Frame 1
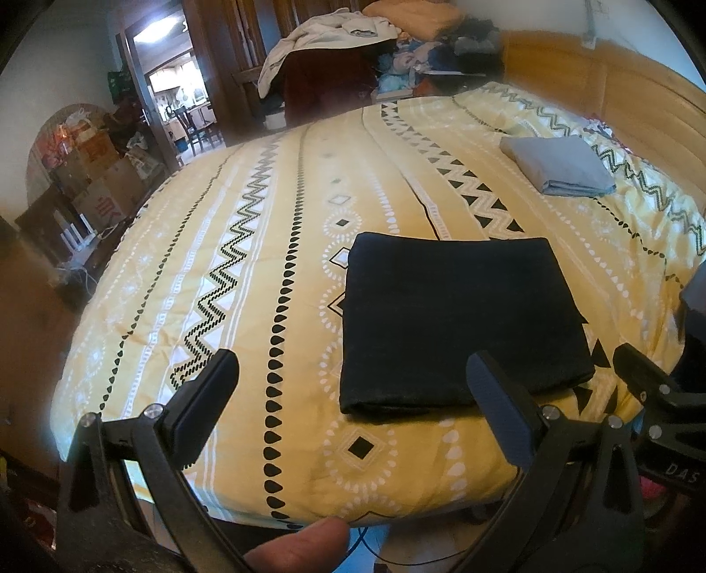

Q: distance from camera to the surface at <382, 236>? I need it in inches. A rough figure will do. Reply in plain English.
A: The range from the camera to the surface at <382, 236> is 17 inches.
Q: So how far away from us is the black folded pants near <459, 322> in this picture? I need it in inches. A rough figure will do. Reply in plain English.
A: The camera is separated from the black folded pants near <459, 322> by 12 inches.
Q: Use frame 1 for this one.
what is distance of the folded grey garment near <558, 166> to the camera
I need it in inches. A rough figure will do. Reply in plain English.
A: Along the camera's viewing axis, the folded grey garment near <558, 166> is 20 inches out.
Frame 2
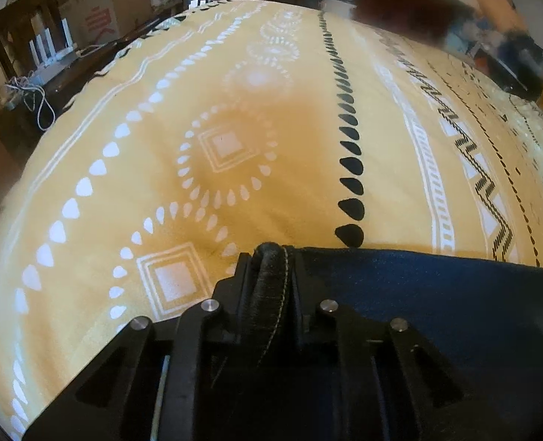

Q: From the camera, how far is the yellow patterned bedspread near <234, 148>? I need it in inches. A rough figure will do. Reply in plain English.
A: The yellow patterned bedspread near <234, 148> appears at a camera distance of 7 inches.
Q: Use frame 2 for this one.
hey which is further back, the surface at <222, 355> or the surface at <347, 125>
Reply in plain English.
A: Comparing how far the surface at <222, 355> and the surface at <347, 125> are from the camera, the farther is the surface at <347, 125>.
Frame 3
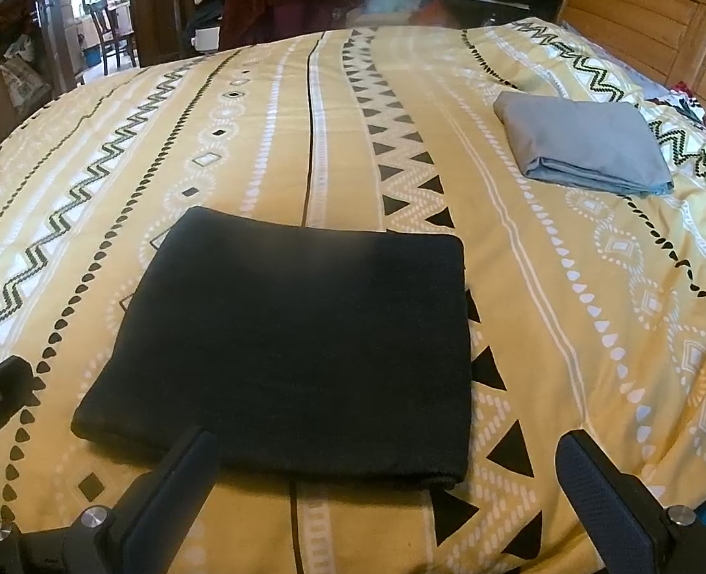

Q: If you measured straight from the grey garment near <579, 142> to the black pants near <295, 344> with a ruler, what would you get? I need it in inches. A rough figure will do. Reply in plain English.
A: The direct distance between the grey garment near <579, 142> and the black pants near <295, 344> works out to 22 inches.
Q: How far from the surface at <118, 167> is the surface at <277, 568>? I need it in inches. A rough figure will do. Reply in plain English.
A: Taking depth into account, the surface at <277, 568> and the surface at <118, 167> are 26 inches apart.
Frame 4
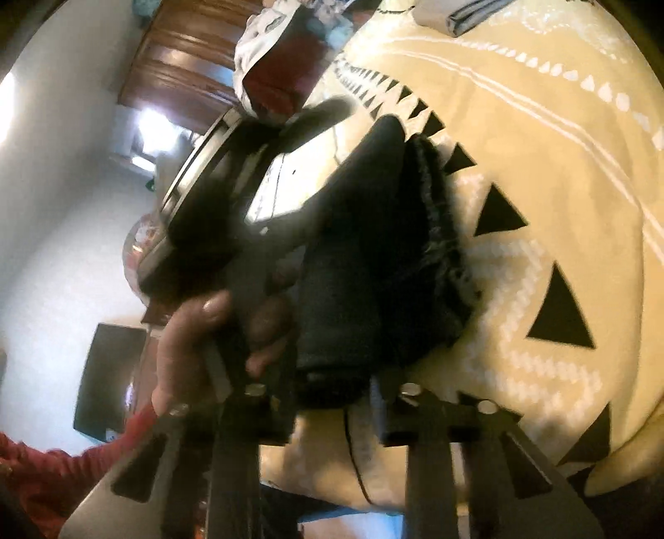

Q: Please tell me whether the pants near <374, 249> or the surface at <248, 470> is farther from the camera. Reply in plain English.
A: Between the pants near <374, 249> and the surface at <248, 470>, the greater distance from the camera belongs to the pants near <374, 249>.
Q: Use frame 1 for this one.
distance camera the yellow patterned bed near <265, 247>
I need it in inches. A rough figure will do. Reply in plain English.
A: The yellow patterned bed near <265, 247> is at a depth of 20 inches.
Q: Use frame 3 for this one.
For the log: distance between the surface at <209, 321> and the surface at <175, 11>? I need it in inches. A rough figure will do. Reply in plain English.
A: The distance separating the surface at <209, 321> and the surface at <175, 11> is roughly 79 inches.
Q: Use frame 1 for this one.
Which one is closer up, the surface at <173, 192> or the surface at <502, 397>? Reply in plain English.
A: When the surface at <173, 192> and the surface at <502, 397> are compared by distance to the camera, the closer is the surface at <502, 397>.
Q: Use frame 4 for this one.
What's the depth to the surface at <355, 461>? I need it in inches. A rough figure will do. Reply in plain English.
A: Measured from the camera, the surface at <355, 461> is 6 inches away.
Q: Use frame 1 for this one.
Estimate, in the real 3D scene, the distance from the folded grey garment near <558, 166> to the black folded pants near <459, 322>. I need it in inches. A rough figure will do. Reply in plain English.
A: The segment joining the folded grey garment near <558, 166> and the black folded pants near <459, 322> has a length of 23 inches.
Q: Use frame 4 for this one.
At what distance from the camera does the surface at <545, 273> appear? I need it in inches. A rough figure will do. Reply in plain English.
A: From the look of it, the surface at <545, 273> is 4 inches from the camera.
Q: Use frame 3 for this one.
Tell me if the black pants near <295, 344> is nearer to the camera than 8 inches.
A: no
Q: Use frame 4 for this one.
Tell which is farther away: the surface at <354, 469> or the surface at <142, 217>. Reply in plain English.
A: Of the surface at <354, 469> and the surface at <142, 217>, the more distant from the viewpoint is the surface at <142, 217>.
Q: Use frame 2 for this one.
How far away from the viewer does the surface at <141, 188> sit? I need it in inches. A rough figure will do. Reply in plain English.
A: The distance from the camera to the surface at <141, 188> is 6 inches.
